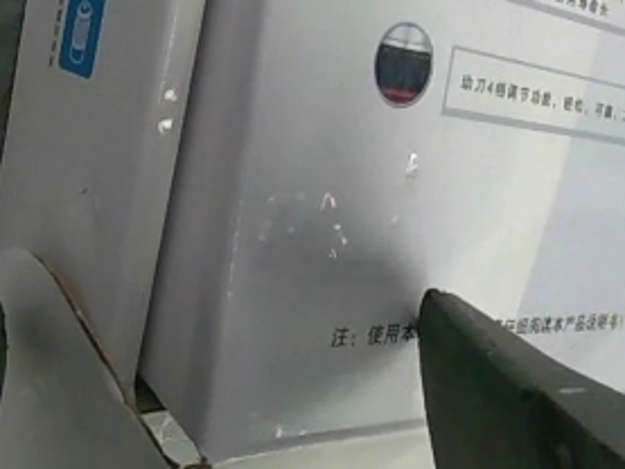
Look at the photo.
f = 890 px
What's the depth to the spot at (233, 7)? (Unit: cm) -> 12.5 cm
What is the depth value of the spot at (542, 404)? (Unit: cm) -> 9.9 cm
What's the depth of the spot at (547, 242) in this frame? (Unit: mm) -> 176 mm
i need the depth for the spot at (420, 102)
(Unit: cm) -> 14.5 cm
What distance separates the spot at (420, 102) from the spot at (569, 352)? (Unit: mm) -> 72 mm
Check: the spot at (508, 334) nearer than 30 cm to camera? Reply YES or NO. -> YES
